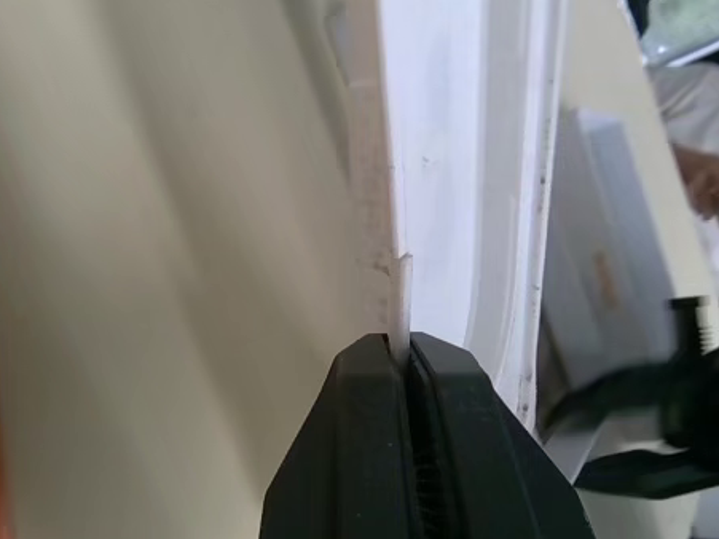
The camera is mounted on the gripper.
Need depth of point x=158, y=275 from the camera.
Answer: The depth is 5.3 inches.
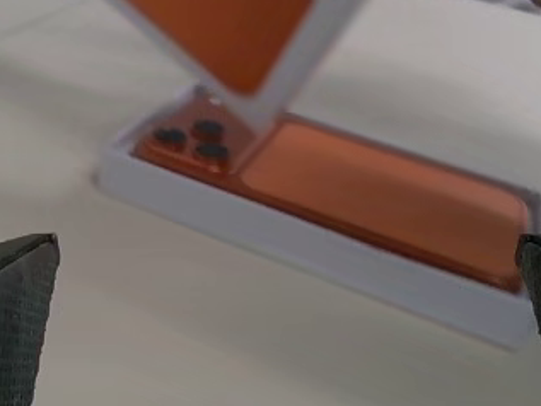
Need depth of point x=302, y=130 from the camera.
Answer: The depth is 12.4 inches.
